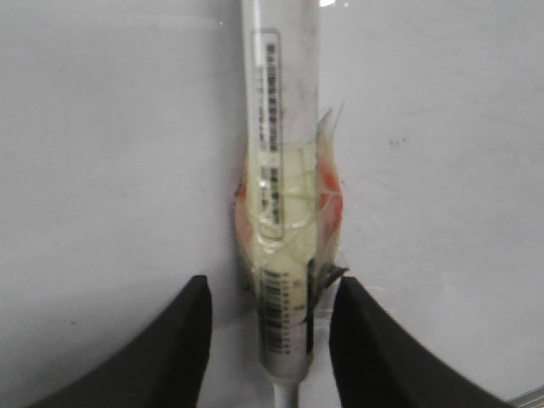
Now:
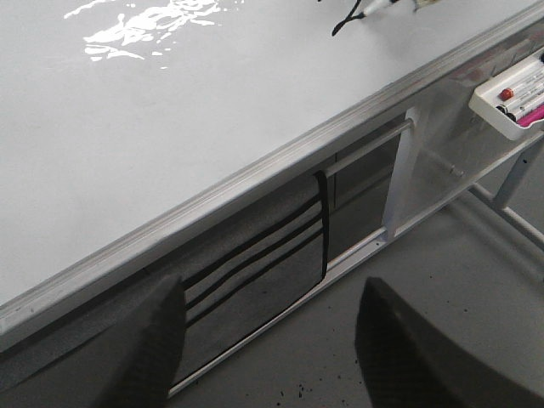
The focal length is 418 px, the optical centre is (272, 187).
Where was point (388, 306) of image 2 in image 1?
on the gripper
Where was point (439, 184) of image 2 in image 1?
out of view
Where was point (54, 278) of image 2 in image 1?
out of view
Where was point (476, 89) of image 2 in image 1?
out of view
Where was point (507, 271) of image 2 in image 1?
out of view
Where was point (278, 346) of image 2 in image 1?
out of view
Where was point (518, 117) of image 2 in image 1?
out of view
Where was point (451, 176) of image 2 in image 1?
out of view
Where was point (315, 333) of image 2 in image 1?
out of view
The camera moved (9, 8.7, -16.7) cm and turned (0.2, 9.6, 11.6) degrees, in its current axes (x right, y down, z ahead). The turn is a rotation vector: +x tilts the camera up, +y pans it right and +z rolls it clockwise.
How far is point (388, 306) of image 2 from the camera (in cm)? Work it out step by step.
Same point in image 1: it moves with the camera, so can't triangulate
Depth ~ 9.6 cm
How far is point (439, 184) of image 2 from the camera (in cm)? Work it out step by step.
Same point in image 1: out of view, so can't triangulate
Depth ~ 73.0 cm
